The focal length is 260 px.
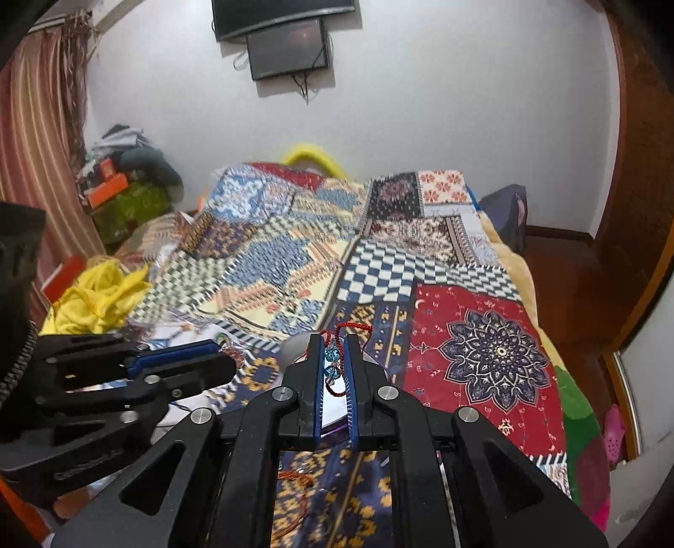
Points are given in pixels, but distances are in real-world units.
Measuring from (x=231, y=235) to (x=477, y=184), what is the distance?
1345 mm

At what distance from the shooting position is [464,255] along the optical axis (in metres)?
0.410

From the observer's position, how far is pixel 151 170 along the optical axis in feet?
4.177

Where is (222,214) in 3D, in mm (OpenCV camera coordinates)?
(-254, -154, 576)

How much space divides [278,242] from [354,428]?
0.355 metres

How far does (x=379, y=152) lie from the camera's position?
1242 millimetres

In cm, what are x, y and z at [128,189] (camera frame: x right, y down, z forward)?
(-121.5, -54.2, 116.3)

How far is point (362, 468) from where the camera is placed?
14.8 centimetres

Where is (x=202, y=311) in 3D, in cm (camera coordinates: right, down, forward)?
(-16.2, 4.1, 30.5)

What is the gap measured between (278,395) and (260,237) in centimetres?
46.0

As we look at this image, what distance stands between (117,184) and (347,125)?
1.351m

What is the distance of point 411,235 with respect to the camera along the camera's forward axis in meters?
0.528

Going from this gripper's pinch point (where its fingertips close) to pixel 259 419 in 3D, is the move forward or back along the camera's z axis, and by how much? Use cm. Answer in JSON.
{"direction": "back", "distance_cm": 6.3}

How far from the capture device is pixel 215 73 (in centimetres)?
101.5

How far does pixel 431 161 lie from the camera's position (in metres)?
1.215

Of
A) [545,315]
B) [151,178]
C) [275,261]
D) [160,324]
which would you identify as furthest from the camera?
[151,178]

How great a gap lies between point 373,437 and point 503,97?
1.563m

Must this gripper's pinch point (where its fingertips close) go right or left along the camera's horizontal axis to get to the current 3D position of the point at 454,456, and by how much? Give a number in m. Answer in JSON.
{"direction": "right", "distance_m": 0.035}

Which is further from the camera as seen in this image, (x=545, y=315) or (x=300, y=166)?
(x=300, y=166)

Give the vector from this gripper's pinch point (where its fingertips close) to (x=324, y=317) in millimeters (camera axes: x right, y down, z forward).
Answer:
(-6, 6, 157)

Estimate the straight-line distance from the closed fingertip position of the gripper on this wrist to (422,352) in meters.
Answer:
0.129

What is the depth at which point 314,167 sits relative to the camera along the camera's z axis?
4.324ft

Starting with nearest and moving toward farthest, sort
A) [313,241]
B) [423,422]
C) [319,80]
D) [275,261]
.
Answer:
[423,422]
[275,261]
[313,241]
[319,80]

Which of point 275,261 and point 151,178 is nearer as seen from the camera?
point 275,261

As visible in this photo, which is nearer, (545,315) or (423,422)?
(423,422)

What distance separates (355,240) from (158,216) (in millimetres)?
1650

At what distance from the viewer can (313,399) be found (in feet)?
0.255
